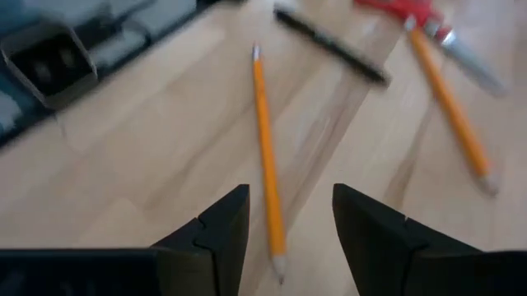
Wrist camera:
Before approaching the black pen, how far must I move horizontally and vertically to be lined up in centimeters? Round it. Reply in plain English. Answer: 7 centimeters to the right and 4 centimeters up in the gripper's own frame.
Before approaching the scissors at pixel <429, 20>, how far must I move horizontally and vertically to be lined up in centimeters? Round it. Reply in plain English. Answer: 15 centimeters to the right and 8 centimeters up in the gripper's own frame.
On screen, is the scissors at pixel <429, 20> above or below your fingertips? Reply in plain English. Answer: In the picture, the scissors at pixel <429, 20> is above the fingertips.
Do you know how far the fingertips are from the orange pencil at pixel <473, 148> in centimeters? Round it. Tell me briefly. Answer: 14 centimeters.
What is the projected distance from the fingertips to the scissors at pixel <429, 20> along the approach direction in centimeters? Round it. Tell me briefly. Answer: Looks like 19 centimeters.
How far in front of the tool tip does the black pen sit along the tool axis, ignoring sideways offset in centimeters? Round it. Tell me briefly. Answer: Approx. 13 centimeters.
